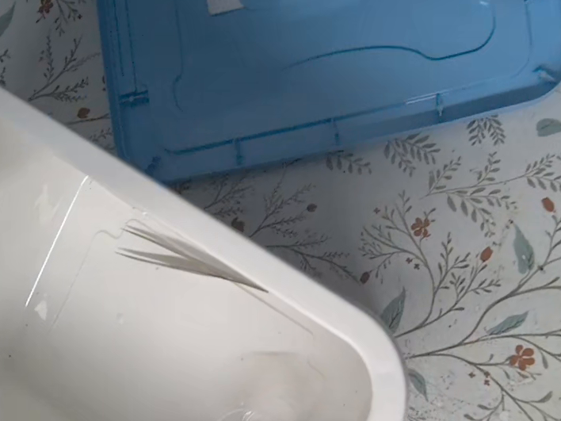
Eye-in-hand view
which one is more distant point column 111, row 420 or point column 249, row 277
Point column 111, row 420 is the more distant one.

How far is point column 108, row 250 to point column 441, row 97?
I'd say 27.4 cm.

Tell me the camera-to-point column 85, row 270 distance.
44.5 cm, roughly.

